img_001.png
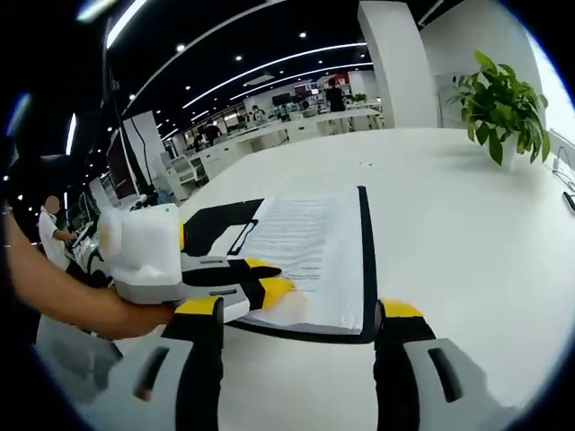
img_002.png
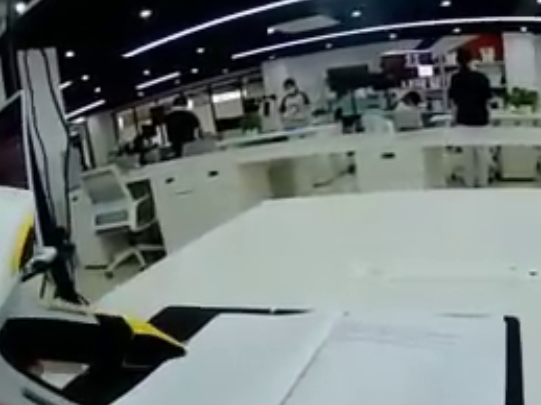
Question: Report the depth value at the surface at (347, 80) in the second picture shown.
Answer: 223.6 inches

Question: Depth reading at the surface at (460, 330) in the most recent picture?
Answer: 15.9 inches

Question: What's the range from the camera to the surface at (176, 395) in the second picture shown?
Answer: 15.6 inches

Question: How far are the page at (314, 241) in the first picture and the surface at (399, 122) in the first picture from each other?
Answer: 104.4 inches

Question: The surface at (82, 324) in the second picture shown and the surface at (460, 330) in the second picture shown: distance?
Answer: 13.9 inches

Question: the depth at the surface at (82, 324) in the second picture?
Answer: 9.2 inches

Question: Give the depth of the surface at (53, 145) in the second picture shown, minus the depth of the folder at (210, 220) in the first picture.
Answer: 163.1 inches

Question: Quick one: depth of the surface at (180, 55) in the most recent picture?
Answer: 243.3 inches

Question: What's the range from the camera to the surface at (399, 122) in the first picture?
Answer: 81.0 inches

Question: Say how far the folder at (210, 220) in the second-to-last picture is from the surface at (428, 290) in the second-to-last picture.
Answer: 18.9 inches

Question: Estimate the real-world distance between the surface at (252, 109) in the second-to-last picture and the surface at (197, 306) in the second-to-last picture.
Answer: 248.0 inches

